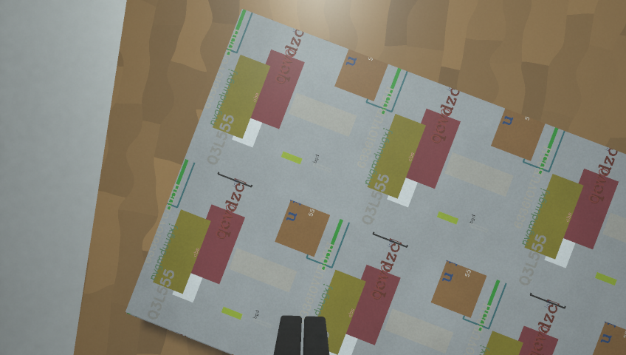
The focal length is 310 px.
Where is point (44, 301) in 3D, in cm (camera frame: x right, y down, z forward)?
(-13.5, 6.2, 15.8)

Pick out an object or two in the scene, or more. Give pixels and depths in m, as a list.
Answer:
- book [383,214]: 0.139 m

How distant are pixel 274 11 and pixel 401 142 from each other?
0.298 ft

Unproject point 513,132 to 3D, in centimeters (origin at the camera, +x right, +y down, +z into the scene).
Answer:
(8.9, -2.0, 13.9)

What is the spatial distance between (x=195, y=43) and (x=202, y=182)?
0.235 ft

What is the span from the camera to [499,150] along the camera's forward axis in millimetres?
139

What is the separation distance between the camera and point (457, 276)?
13.9 cm

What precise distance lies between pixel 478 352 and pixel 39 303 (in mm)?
211

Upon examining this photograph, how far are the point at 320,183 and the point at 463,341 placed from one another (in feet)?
0.307

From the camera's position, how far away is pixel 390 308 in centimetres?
13.9

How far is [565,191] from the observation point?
13.8 cm

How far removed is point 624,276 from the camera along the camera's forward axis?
0.138m

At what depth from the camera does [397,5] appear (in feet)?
0.512

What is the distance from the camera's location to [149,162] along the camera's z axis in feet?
0.516

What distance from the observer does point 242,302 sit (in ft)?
0.459
